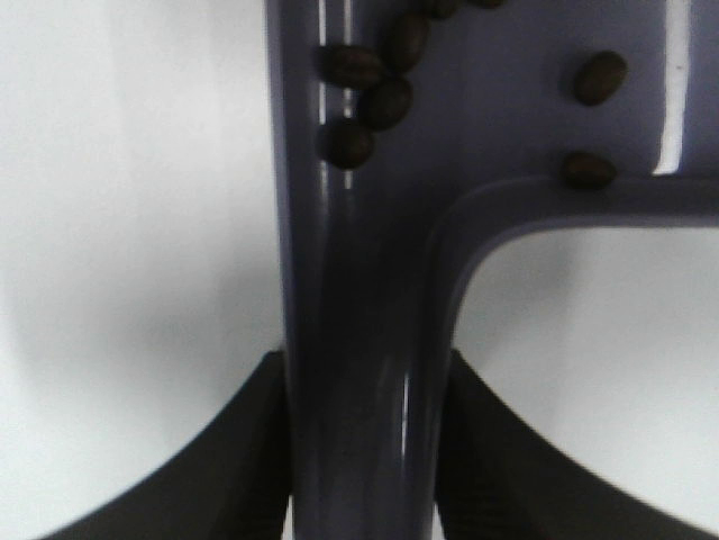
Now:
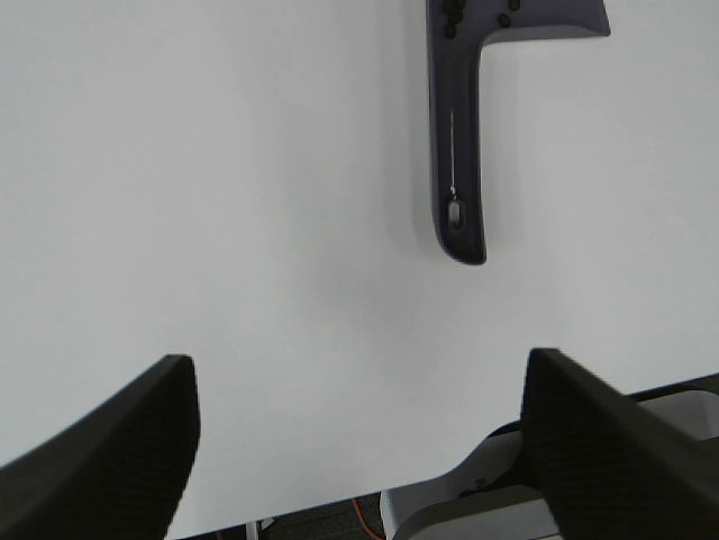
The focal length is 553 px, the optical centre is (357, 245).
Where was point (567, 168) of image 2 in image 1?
out of view
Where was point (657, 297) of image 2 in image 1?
out of view
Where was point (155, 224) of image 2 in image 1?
out of view
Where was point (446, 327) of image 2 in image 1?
out of view
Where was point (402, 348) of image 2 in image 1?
out of view
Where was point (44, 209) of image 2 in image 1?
out of view
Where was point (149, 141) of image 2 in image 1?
out of view
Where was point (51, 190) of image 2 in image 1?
out of view
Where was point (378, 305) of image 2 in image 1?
out of view
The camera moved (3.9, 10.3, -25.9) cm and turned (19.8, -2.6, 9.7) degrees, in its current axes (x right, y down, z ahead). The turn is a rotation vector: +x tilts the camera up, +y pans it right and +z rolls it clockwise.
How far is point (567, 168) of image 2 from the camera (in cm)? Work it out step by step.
Match in image 1: out of view, so can't triangulate
Estimated depth ≈ 38.3 cm
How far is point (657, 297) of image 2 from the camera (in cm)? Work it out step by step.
Match in image 1: out of view, so can't triangulate
Estimated depth ≈ 38.6 cm
